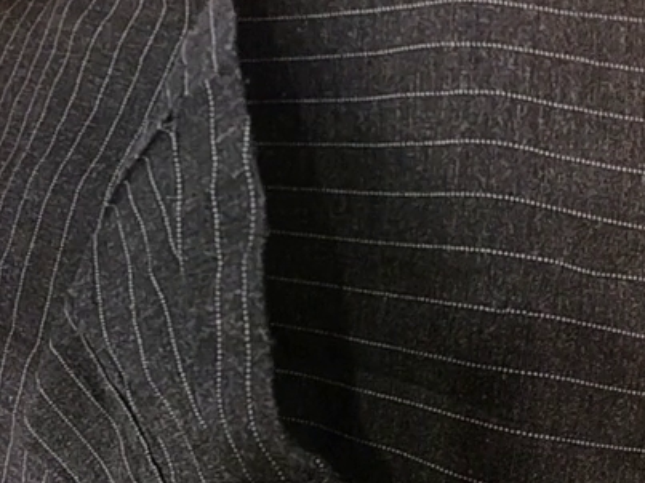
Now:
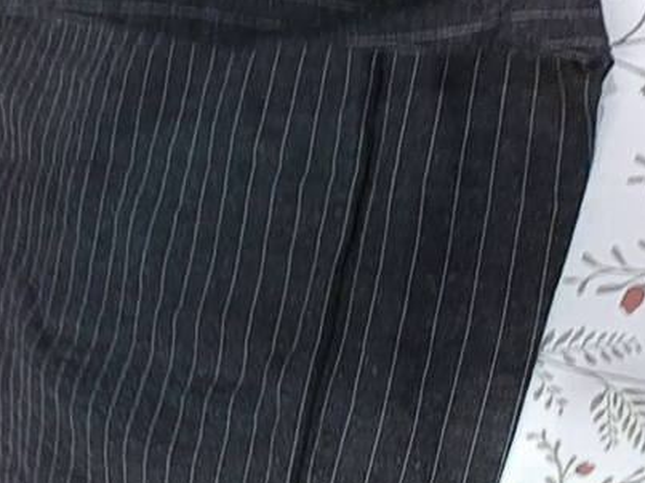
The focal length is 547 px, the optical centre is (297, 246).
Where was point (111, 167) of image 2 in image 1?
[12, 338]
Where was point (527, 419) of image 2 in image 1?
out of view
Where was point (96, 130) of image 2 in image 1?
out of view
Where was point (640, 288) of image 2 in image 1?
out of view
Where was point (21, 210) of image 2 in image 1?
out of view
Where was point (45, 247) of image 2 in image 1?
out of view
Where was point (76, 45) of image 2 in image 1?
out of view
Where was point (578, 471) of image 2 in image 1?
out of view
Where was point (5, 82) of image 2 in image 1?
out of view
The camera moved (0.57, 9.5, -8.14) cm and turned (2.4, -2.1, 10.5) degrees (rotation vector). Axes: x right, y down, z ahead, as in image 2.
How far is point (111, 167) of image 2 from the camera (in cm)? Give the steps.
In image 1: (12, 338)
Lens distortion: too large to triangulate
Depth ≈ 25.3 cm
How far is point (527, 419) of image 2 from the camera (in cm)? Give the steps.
In image 1: out of view, so can't triangulate
Depth ≈ 17.0 cm
